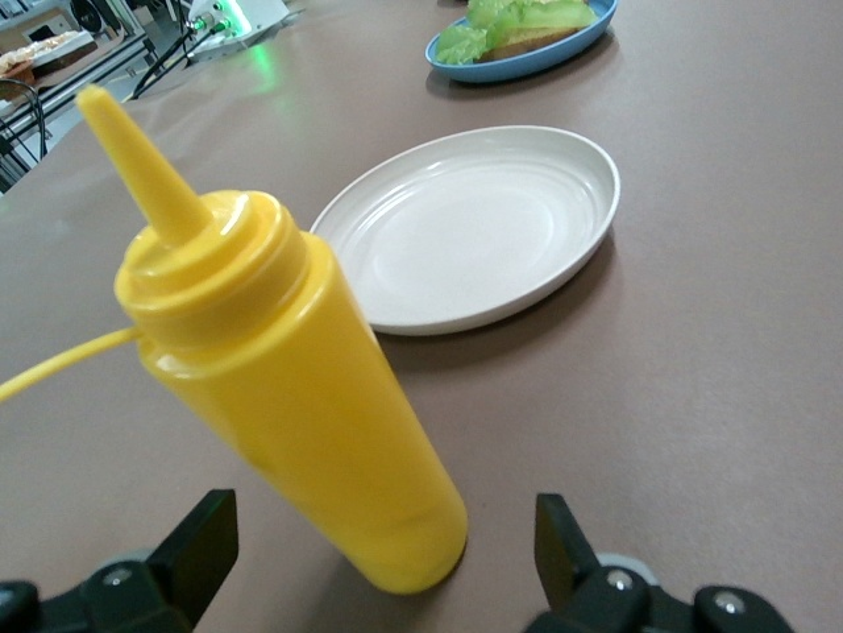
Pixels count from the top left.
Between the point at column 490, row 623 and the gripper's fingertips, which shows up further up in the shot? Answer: the gripper's fingertips
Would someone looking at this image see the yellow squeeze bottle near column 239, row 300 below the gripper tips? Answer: no
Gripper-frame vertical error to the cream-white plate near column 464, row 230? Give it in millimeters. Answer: up by 97
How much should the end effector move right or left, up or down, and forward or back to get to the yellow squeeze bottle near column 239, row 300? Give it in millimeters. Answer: left by 24, then up by 71, then back by 62
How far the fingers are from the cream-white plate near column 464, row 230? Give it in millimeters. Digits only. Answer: 206
